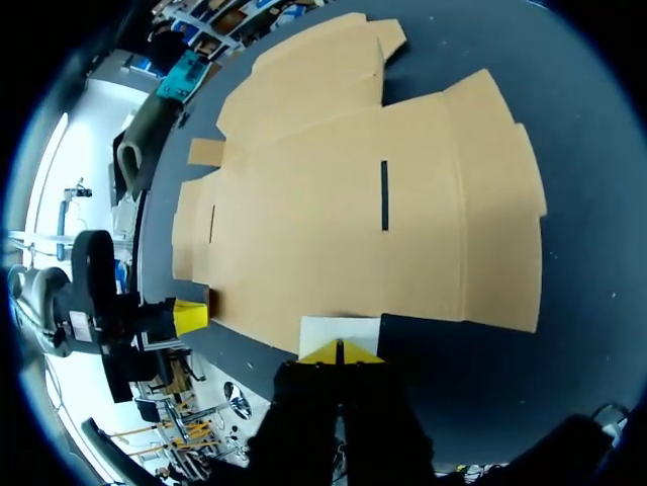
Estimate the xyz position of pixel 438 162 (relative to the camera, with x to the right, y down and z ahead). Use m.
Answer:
(0.057, -0.055, 0.102)

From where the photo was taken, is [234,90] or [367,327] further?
[234,90]

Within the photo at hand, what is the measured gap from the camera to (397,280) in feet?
0.36

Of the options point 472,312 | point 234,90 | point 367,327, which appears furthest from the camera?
point 234,90

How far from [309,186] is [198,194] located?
188mm

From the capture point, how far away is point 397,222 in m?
0.11

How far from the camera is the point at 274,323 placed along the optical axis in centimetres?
14.9

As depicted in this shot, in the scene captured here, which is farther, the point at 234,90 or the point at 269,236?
the point at 234,90

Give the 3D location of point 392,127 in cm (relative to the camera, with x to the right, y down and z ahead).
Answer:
(3.6, -8.7, 11.6)

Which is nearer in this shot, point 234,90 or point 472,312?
point 472,312

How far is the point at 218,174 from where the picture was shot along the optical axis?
21.2cm

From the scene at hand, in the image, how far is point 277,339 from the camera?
0.15 m

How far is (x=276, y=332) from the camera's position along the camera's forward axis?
0.485 feet

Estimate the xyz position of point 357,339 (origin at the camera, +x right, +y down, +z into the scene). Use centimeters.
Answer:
(1.1, 4.6, 11.5)

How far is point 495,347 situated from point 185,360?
2.58 metres

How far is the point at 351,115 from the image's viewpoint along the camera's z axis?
13.2cm

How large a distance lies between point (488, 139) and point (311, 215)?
4.96 inches

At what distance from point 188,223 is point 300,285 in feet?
0.66

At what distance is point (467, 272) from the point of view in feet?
0.30

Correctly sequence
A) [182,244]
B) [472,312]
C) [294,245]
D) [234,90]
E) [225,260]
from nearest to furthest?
[472,312]
[294,245]
[225,260]
[182,244]
[234,90]

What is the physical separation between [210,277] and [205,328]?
64 mm

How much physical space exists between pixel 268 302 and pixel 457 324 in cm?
12.9

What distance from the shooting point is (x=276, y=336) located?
148mm
